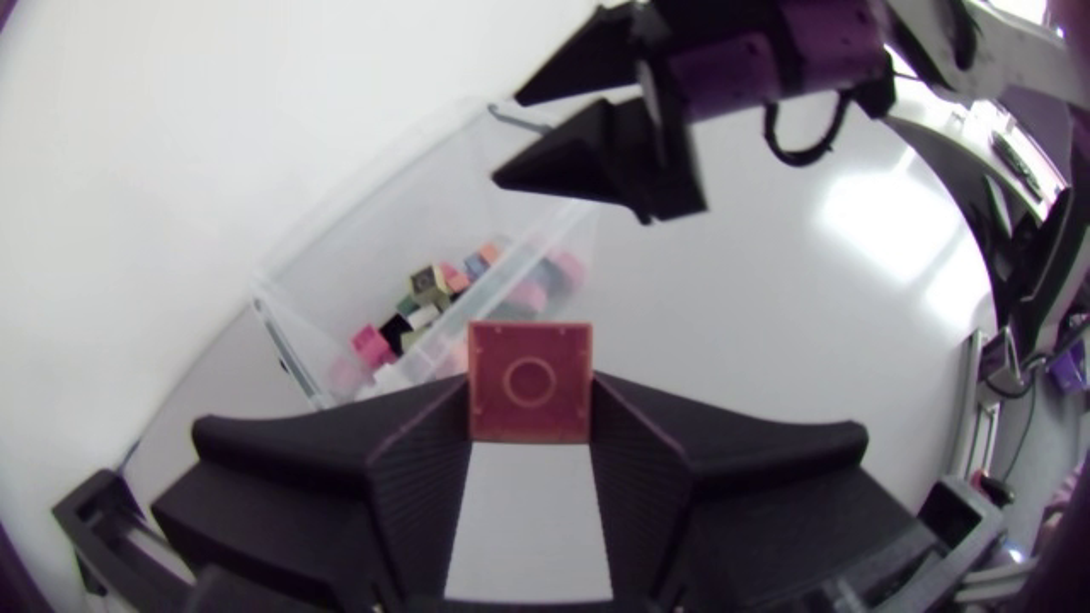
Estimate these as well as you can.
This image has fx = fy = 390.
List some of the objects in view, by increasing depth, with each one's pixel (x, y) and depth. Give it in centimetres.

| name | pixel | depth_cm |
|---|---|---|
| pink cube | [368, 344] | 35.6 |
| clear plastic bin | [433, 198] | 37.7 |
| pink cube | [457, 281] | 39.8 |
| blue cube | [476, 264] | 41.0 |

